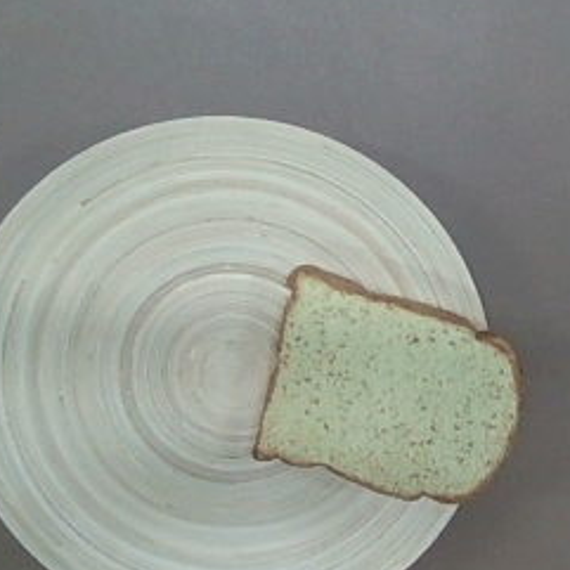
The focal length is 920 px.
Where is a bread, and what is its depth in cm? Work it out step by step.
Location: (396, 391)
Edges: (277, 359), (515, 430)
Size in the image = √((515 − 277)² + (430 − 359)²) = 248 px
Real size ≈ 14.0 cm
Distance from the camera = focal length × real size / size in the image = 920 × 14.0 / 248 = 51.9 cm
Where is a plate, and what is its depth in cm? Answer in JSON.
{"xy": [119, 455], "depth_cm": 54.1}
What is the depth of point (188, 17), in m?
0.51
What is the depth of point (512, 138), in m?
0.54
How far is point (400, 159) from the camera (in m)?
0.54
